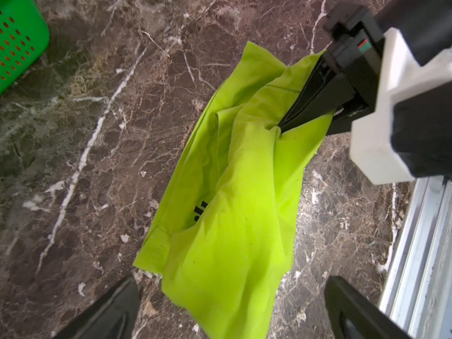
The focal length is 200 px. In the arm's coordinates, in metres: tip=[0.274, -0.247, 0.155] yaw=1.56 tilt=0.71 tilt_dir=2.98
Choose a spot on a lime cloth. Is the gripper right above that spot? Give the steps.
Lime cloth: at (222, 259)
Going straight down, the gripper lands at: (228, 271)
Offset right in the picture ≈ -0.004 m
Offset up in the picture ≈ 0.007 m
Picture right, in the arm's axes = (cos(yaw), sin(yaw)) = (cos(1.56), sin(1.56)) = (0.011, 1.000)
Picture up, in the arm's axes = (-sin(yaw), cos(yaw)) = (-1.000, 0.011)
Move = offset right × picture right + offset up × picture up = -0.004 × (0.011, 1.000) + 0.007 × (-1.000, 0.011) = (-0.007, -0.004) m
Target = tip + move = (0.274, -0.247) + (-0.007, -0.004) = (0.267, -0.251) m
Distance to move = √((-0.007)² + (-0.004)²) = 0.008 m
Lined up (within 0.02 m)? 0.008 < 0.02, so yes
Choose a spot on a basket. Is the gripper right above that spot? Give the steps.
Basket: at (4, 35)
Going straight down, the gripper lands at: (228, 271)
Offset right in the picture ≈ -0.213 m
Offset up in the picture ≈ 0.193 m
Picture right, in the arm's axes = (cos(yaw), sin(yaw)) = (cos(1.56), sin(1.56)) = (0.011, 1.000)
Picture up, in the arm's axes = (-sin(yaw), cos(yaw)) = (-1.000, 0.011)
Move = offset right × picture right + offset up × picture up = -0.213 × (0.011, 1.000) + 0.193 × (-1.000, 0.011) = (-0.195, -0.211) m
Target = tip + move = (0.274, -0.247) + (-0.195, -0.211) = (0.079, -0.458) m
Distance to move = √((-0.195)² + (-0.211)²) = 0.287 m
Lined up (within 0.02 m)? 0.287 ≥ 0.02, so no
